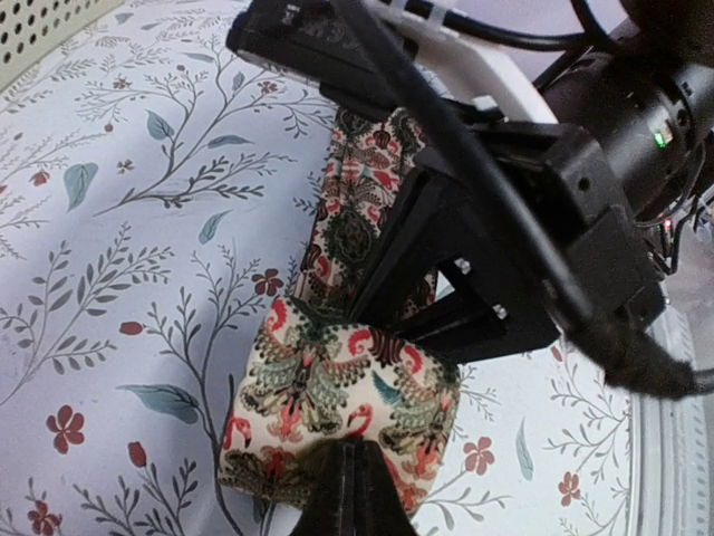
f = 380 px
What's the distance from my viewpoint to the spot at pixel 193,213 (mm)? about 171 millimetres
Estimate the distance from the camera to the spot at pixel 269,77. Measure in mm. about 260 millimetres
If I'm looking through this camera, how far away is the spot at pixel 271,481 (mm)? about 89 millimetres
